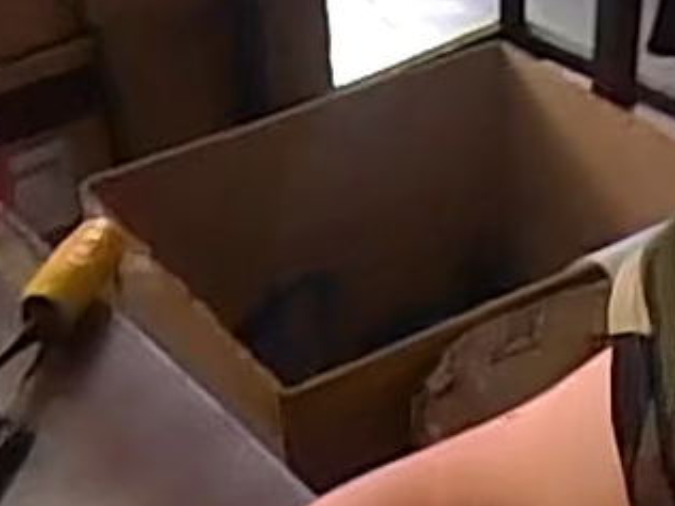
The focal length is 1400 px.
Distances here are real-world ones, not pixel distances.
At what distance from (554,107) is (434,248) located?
0.236 metres

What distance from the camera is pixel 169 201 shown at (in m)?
1.531

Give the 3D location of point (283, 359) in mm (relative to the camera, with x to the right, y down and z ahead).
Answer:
(-69, 135, 1764)

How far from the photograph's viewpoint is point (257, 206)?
5.254 feet

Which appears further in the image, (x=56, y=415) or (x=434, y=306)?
(x=434, y=306)

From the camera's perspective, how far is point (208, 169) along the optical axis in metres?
1.522

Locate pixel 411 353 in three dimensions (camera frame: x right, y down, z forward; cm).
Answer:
(6.2, 8.5, 118.9)

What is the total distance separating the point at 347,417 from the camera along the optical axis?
1.175 metres

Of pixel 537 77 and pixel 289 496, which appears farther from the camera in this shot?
pixel 537 77

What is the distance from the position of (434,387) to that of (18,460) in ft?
1.641

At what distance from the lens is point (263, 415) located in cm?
115.8

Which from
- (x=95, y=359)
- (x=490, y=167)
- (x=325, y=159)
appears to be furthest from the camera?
(x=490, y=167)

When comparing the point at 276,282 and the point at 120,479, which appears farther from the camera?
the point at 276,282

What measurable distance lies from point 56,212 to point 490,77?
867 millimetres

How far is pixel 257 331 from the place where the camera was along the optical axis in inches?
67.87

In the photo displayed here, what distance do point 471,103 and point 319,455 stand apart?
65.7cm

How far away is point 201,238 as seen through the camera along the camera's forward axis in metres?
1.601

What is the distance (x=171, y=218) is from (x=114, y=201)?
77mm

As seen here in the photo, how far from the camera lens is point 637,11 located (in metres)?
1.664

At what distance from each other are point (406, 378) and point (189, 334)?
188mm

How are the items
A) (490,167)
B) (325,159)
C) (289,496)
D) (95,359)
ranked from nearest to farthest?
(289,496), (95,359), (325,159), (490,167)

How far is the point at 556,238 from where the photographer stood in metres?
1.920

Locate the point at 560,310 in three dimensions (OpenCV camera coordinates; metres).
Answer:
(0.194, 0.050, 1.224)
